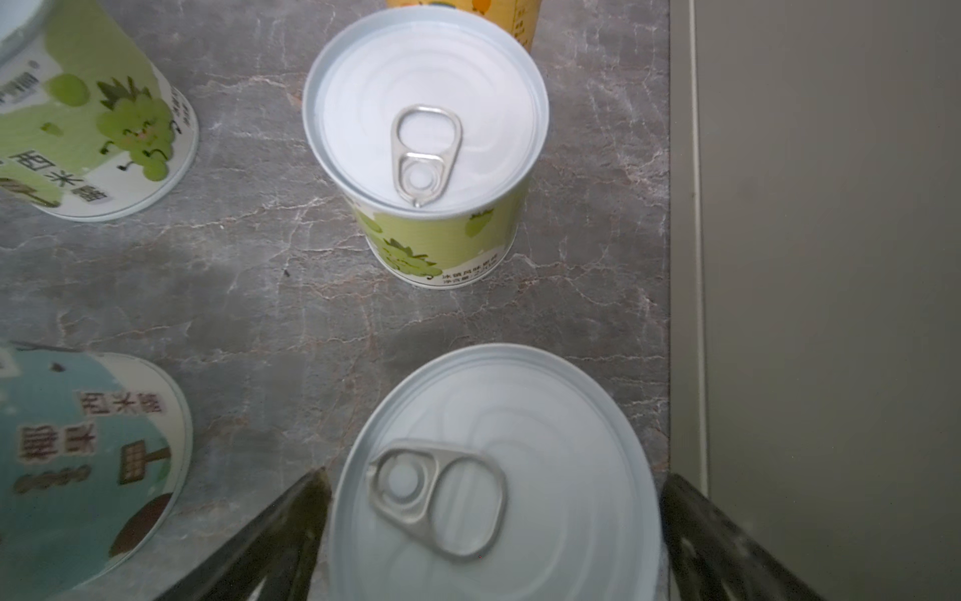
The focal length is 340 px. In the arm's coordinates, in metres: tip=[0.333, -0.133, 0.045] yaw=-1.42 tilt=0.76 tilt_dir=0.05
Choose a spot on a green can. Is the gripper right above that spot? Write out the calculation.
Green can: at (425, 92)
Spot straight below the gripper: (488, 490)
Offset right in the picture: about -0.023 m
Offset up in the picture: about 0.111 m
Picture right, in the arm's axes = (cos(yaw), sin(yaw)) = (cos(-1.42), sin(-1.42)) = (0.150, -0.989)
Picture up, in the arm's axes = (-sin(yaw), cos(yaw)) = (0.989, 0.150)
Move = offset right * picture right + offset up * picture up = -0.023 * (0.150, -0.989) + 0.111 * (0.989, 0.150) = (0.106, 0.039) m
Target = tip + move = (0.333, -0.133) + (0.106, 0.039) = (0.439, -0.094) m
Distance to move = sqrt(0.106^2 + 0.039^2) = 0.113 m
Lined up (within 0.02 m)? 0.113 >= 0.02, so no
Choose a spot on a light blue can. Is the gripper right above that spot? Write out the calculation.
Light blue can: at (95, 414)
Spot straight below the gripper: (488, 490)
Offset right in the picture: about -0.115 m
Offset up in the picture: about 0.020 m
Picture right, in the arm's axes = (cos(yaw), sin(yaw)) = (cos(-1.42), sin(-1.42)) = (0.150, -0.989)
Picture up, in the arm's axes = (-sin(yaw), cos(yaw)) = (0.989, 0.150)
Move = offset right * picture right + offset up * picture up = -0.115 * (0.150, -0.989) + 0.020 * (0.989, 0.150) = (0.003, 0.117) m
Target = tip + move = (0.333, -0.133) + (0.003, 0.117) = (0.336, -0.016) m
Distance to move = sqrt(0.003^2 + 0.117^2) = 0.117 m
Lined up (within 0.02 m)? 0.117 >= 0.02, so no
